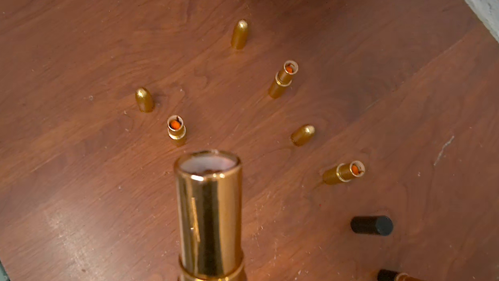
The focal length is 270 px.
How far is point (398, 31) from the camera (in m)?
0.39
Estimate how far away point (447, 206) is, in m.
0.35
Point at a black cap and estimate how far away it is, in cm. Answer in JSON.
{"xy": [377, 224], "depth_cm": 28.8}
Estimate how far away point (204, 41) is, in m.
0.36
